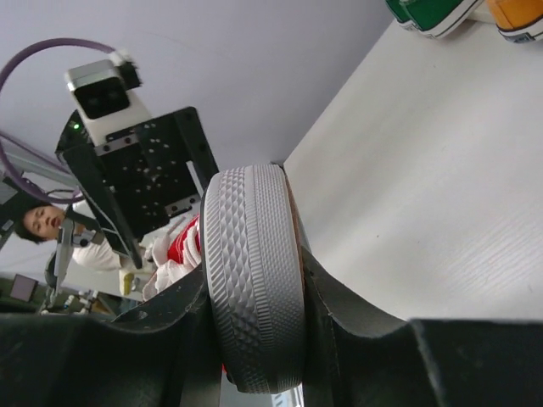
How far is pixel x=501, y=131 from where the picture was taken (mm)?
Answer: About 383 mm
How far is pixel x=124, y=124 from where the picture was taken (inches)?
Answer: About 12.2 in
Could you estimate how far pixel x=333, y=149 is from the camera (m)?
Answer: About 0.671 m
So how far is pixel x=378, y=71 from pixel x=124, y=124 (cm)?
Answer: About 51.1 cm
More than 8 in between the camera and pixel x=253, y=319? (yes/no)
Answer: No
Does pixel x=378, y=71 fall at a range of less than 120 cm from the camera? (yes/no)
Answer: Yes
